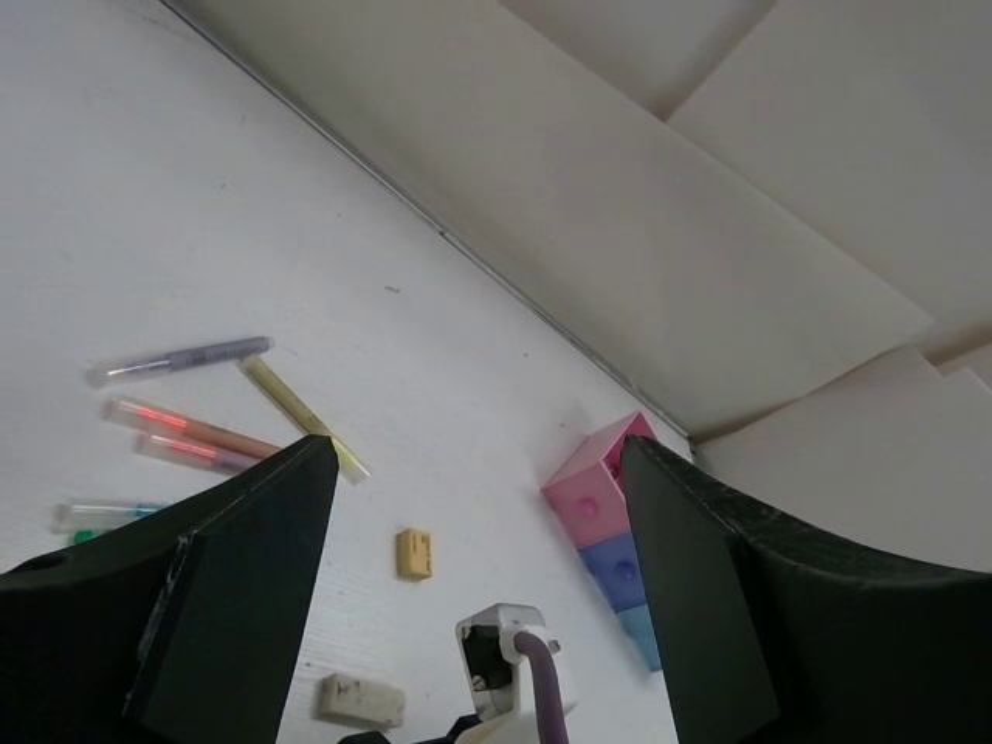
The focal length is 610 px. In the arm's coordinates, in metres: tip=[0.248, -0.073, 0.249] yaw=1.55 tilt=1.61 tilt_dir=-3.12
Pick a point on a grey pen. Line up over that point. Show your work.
Grey pen: pixel (179, 360)
Going straight down, the gripper lands at: (93, 666)
Offset right in the picture: about -0.026 m, after correcting for the viewing angle (in raw pixels, the point is right of the landing spot)
Offset up in the picture: about 0.170 m
Picture right, in the arm's axes = (cos(yaw), sin(yaw)) = (cos(1.55), sin(1.55)) = (0.021, 1.000)
Picture up, in the arm's axes = (-sin(yaw), cos(yaw)) = (-1.000, 0.021)
Move = offset right * picture right + offset up * picture up = -0.026 * (0.021, 1.000) + 0.170 * (-1.000, 0.021) = (-0.171, -0.022) m
Goal = tip + move = (0.248, -0.073) + (-0.171, -0.022) = (0.077, -0.095) m
Distance to move = sqrt((-0.171)^2 + (-0.022)^2) = 0.172 m
Lined up before the move (within 0.02 m)? 0.172 >= 0.02, so no
